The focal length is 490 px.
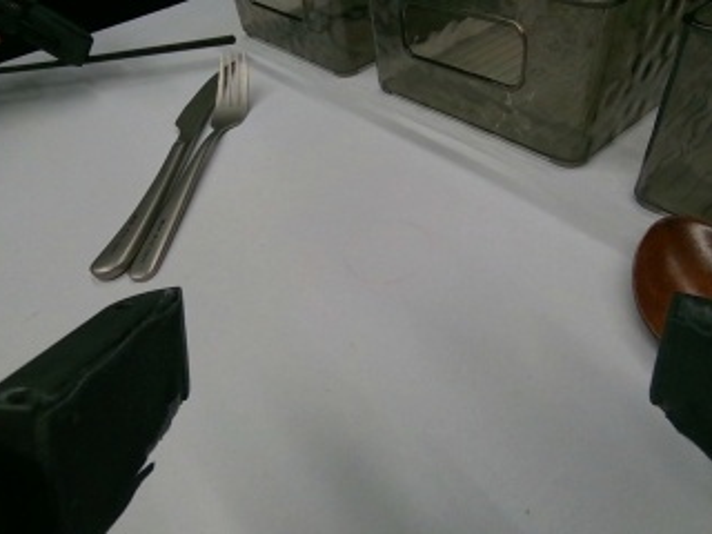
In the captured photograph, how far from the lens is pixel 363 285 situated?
0.202m

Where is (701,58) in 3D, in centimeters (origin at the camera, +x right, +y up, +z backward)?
(11.8, 7.1, -16.0)

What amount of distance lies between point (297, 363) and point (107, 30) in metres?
0.493

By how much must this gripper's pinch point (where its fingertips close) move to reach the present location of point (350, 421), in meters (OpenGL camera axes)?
(-0.014, -0.045, -0.049)

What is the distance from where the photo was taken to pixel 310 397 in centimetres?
17.0

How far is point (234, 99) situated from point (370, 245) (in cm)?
18.0

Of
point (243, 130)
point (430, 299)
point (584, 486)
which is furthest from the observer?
point (243, 130)

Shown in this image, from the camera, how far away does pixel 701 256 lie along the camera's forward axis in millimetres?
162

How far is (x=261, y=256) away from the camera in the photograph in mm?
225

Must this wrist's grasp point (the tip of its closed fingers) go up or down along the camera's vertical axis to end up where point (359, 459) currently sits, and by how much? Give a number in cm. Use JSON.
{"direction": "down", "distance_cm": 5.4}

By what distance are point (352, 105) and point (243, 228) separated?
122 millimetres

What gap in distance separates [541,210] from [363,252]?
0.083 meters

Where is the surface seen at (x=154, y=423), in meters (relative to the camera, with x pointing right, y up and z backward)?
(-0.031, -0.025, -0.076)

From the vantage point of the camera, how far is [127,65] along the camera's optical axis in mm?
424

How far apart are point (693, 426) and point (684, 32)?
0.147 metres

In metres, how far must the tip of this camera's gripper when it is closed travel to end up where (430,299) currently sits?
0.082

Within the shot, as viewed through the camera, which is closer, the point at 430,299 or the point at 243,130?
the point at 430,299

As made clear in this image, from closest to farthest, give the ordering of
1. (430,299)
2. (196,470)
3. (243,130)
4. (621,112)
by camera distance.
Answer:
(196,470), (430,299), (621,112), (243,130)

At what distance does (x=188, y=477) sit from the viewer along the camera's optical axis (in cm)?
15.7

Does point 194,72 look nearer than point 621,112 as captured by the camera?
No

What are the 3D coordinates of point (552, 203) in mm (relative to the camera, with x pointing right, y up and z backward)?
(90, 29, -218)

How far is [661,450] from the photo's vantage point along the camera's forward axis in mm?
138

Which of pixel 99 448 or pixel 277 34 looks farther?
pixel 277 34

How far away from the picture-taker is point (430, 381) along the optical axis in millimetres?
167

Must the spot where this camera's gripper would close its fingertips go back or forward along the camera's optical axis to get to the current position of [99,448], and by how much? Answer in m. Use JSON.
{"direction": "back", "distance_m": 0.049}

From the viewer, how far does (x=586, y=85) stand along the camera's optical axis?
0.676 feet
